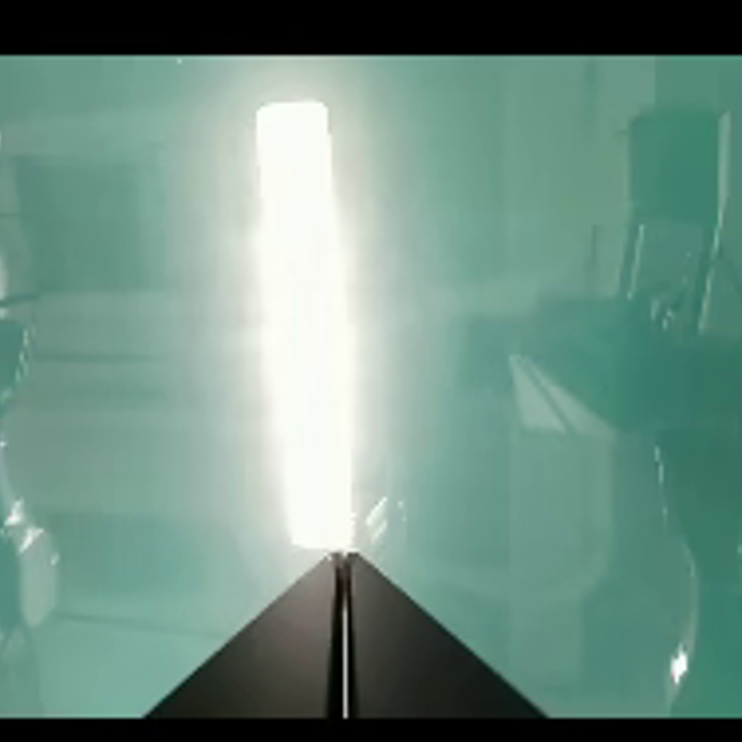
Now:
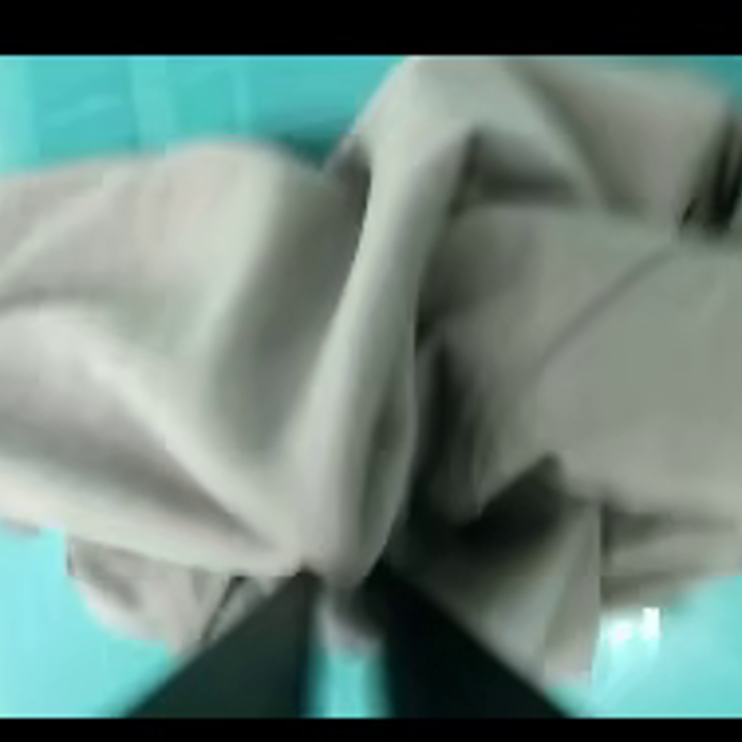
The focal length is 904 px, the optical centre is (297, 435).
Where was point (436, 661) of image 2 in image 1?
on the gripper
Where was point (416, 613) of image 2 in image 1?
on the gripper
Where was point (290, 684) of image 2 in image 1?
on the gripper
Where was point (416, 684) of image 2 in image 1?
on the gripper
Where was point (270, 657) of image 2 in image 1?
on the gripper
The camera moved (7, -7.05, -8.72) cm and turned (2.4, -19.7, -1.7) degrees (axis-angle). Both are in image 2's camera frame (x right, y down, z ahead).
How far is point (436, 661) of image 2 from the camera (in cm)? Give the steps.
Same point in image 1: it moves with the camera, so can't triangulate
Depth: about 11.7 cm
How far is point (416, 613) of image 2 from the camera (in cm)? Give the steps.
Same point in image 1: it moves with the camera, so can't triangulate
Depth: about 13.4 cm
